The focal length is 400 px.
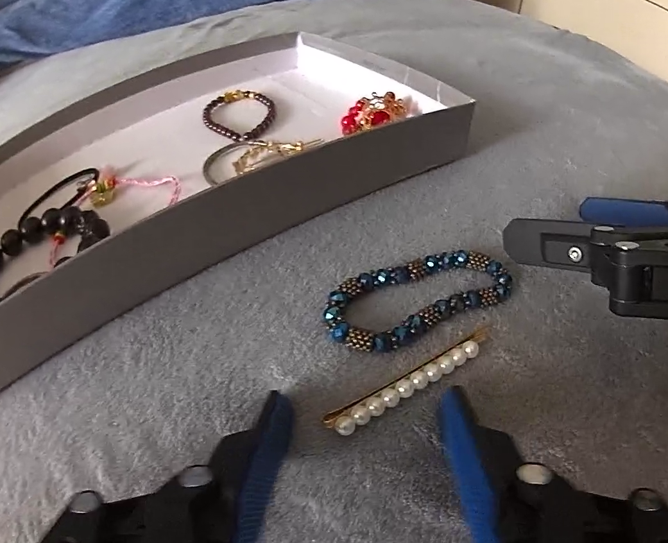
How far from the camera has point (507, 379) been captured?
0.389 feet

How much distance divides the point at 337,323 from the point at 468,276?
58mm

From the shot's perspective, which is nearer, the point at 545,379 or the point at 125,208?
the point at 545,379

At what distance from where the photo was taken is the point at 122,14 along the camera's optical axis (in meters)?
0.65

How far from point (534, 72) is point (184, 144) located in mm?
376

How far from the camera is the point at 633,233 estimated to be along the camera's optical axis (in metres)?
0.09

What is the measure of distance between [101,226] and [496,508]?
0.606ft

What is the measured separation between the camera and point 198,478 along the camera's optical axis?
73 mm

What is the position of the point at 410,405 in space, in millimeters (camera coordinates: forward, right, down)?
(114, 23, 41)

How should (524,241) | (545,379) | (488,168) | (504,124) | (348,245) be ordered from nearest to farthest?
(545,379) < (524,241) < (348,245) < (488,168) < (504,124)

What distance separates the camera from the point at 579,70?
1.317 feet

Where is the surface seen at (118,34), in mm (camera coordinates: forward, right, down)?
(661, -483, -528)

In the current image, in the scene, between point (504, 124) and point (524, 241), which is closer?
point (524, 241)

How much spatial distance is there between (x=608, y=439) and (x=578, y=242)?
69mm

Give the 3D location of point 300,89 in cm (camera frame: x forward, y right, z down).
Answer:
(27.9, -2.7, -13.9)

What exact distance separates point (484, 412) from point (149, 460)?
0.11 m

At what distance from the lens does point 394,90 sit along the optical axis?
240 mm

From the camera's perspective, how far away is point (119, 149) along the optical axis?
0.23m

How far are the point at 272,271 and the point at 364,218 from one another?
0.05 meters

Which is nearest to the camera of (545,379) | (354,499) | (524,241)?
(354,499)

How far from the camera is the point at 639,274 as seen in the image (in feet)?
0.27

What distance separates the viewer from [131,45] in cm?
49.3
